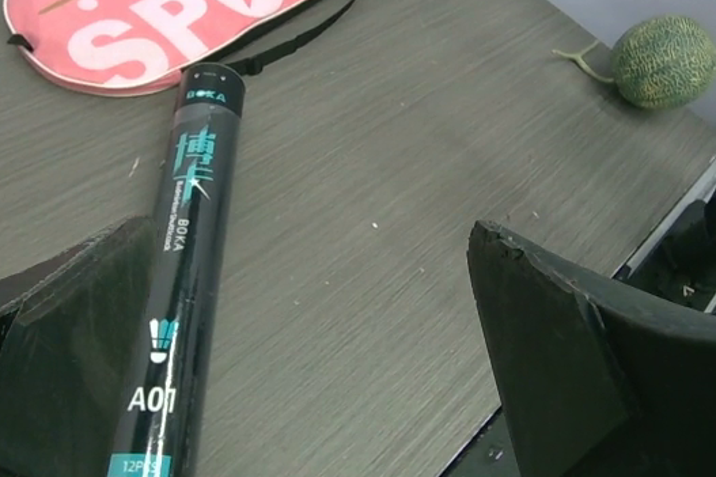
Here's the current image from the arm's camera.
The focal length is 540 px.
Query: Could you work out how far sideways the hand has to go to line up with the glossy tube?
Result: Left 4.0 inches.
